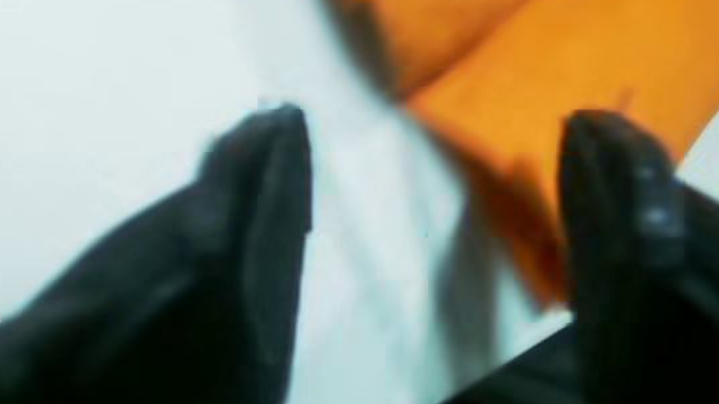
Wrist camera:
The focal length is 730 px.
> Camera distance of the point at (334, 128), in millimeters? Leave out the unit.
134
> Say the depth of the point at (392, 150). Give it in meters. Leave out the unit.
0.140
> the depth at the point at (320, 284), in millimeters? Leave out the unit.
134
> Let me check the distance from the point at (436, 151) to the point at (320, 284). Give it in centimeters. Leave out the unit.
3.5
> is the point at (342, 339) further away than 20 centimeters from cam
nope
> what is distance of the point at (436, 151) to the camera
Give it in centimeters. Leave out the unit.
14.4
